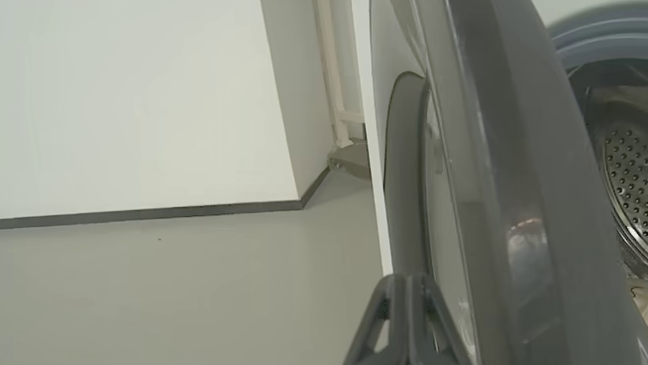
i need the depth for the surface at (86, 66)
1.82 m
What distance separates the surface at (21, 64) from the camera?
1.86 m
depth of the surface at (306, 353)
1.15 m
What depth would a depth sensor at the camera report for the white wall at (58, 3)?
1.76 m
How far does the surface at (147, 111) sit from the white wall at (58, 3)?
0.42 m
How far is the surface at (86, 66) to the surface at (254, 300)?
1.01 m
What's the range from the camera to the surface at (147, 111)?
1.81 m
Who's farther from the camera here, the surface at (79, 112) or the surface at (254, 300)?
the surface at (79, 112)
